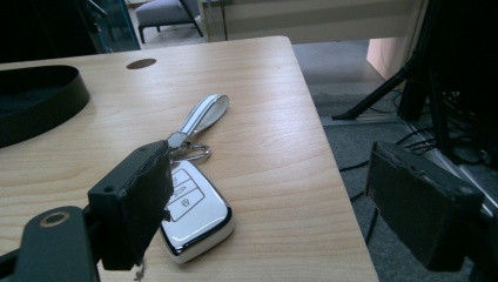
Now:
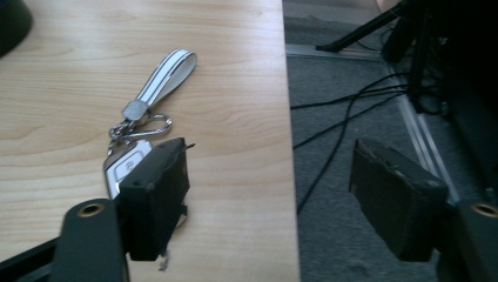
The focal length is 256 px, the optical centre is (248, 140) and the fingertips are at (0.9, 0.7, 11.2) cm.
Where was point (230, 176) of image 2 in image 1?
[275, 188]
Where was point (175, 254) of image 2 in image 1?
[226, 267]
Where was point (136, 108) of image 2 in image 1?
[177, 138]
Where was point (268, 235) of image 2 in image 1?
[329, 239]
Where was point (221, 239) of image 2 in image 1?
[275, 247]
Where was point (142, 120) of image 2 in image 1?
[183, 150]
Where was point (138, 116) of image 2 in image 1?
[178, 144]
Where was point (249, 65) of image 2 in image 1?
[277, 101]
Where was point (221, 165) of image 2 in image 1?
[264, 179]
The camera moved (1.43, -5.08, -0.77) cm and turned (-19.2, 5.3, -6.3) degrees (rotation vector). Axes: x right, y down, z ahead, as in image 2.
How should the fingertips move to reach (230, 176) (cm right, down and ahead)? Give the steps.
Match in image 1: (275, 188)
Lens distortion: small
With the camera's turn undone = (275, 188) rotated by (19.2, -5.3, 6.3) degrees = (250, 103)
Shift in y = 103 − 176 = -73 px
Pixels from centre = 103 − 140 = -37 px
Depth = (focal length × move down − pixels from centre × move ahead) / shift = (256 × (-5.08) − (-37) × (-0.77)) / (-73) = (-1300.48 − 28.49) / (-73) = -1328.97 / (-73) = 18.2 cm
Right of the camera = (x − centre x) × depth / focal length = (230 − 248) × 18.2 / 256 = -1.3 cm
Down from the camera = (y − centre y) × depth / focal length = (176 − 140) × 18.2 / 256 = 2.6 cm
From the fingertips = (right, down, depth) − fingertips = (-1.3, 2.6, 18.2) − (0.9, 0.7, 11.2) = (-2.2, 1.9, 7.0) cm
If I closed now, would that point be between the fingertips? no
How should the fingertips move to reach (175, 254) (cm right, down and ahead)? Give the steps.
Match in image 1: (226, 267)
Lens distortion: small
With the camera's turn undone = (226, 267) rotated by (19.2, -5.3, 6.3) degrees = (197, 169)
Shift in y = 169 − 254 = -85 px
Pixels from centre = 169 − 140 = 29 px
Depth = (focal length × move down − pixels from centre × move ahead) / shift = (256 × (-5.08) − 29 × (-0.77)) / (-85) = (-1300.48 − (-22.33)) / (-85) = -1278.15 / (-85) = 15.0 cm
Right of the camera = (x − centre x) × depth / focal length = (175 − 248) × 15.0 / 256 = -4.3 cm
Down from the camera = (y − centre y) × depth / focal length = (254 − 140) × 15.0 / 256 = 6.7 cm
From the fingertips = (right, down, depth) − fingertips = (-4.3, 6.7, 15.0) − (0.9, 0.7, 11.2) = (-5.2, 6.0, 3.8) cm
If I closed now, would that point be between the fingertips? no
